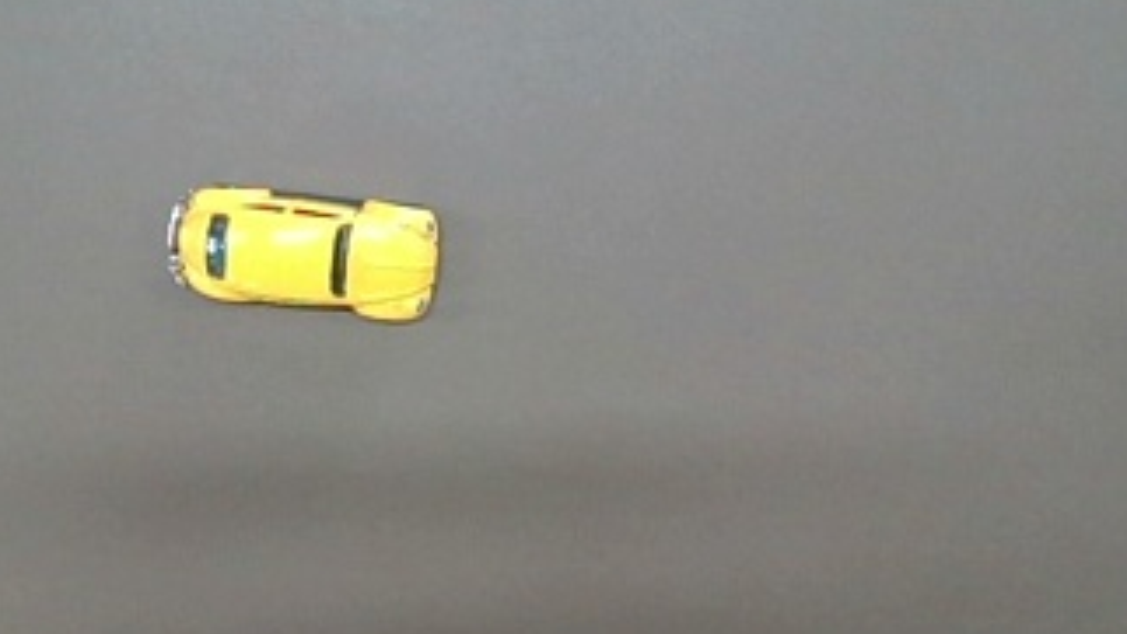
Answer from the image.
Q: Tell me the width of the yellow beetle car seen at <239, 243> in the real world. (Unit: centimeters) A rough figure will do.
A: 5 centimeters
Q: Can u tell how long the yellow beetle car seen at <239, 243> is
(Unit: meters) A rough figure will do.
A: 0.11 meters
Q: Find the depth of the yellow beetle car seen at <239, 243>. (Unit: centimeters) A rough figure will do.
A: 54 centimeters
